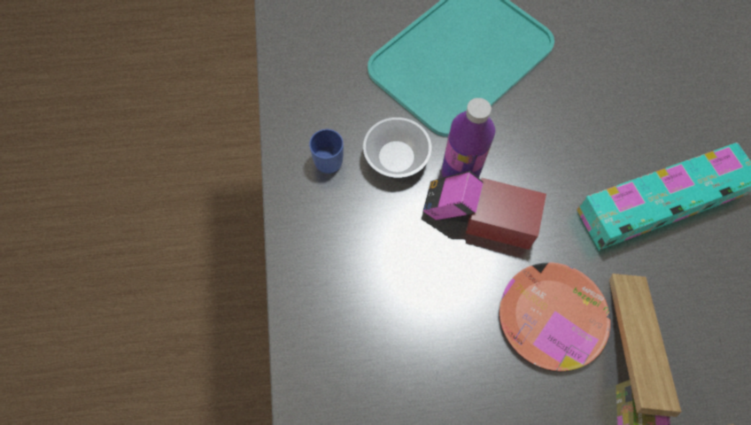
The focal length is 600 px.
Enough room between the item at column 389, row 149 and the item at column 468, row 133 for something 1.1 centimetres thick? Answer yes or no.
yes
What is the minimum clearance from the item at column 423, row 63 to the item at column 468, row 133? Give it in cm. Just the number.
3.0
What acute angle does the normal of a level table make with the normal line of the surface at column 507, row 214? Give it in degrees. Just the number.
0
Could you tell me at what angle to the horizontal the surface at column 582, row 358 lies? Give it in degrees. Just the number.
23
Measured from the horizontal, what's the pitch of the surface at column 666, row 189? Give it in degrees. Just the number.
0
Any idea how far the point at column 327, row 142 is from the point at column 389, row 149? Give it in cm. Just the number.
9.7
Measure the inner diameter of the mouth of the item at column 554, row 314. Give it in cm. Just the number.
14.5
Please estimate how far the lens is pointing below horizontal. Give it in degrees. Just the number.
66
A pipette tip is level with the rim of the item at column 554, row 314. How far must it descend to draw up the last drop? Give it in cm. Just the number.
0.9
